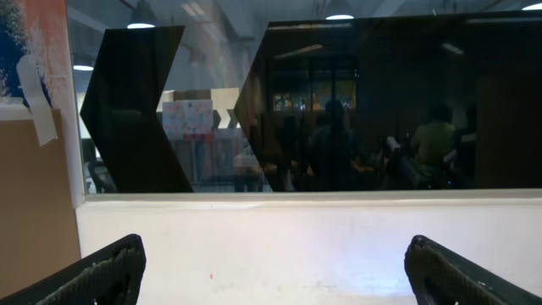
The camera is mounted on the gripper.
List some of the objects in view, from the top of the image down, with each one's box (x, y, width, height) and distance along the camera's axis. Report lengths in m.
white ceiling lamp: [127, 0, 30, 29], 0.681 m
glass window: [67, 0, 475, 193], 0.702 m
colorful painting: [0, 0, 72, 107], 0.607 m
white ceiling lamp: [73, 54, 21, 17], 0.703 m
white tape strip: [17, 55, 41, 91], 0.582 m
colorful painting: [163, 100, 50, 40], 0.711 m
brown cardboard sheet: [0, 109, 80, 189], 0.593 m

